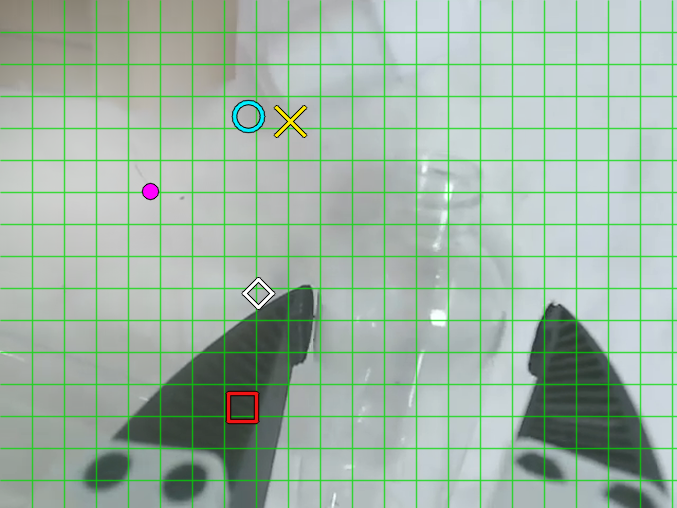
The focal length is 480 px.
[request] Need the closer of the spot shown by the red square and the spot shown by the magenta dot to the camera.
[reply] The spot shown by the red square.
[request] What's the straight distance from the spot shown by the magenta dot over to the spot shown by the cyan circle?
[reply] 3.5 centimetres.
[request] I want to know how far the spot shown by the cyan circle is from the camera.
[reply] 12.2 centimetres.
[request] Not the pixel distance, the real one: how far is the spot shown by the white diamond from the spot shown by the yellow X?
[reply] 5.1 centimetres.
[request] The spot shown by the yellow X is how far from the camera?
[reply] 12.2 centimetres.
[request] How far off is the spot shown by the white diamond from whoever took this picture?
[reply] 14.2 centimetres.
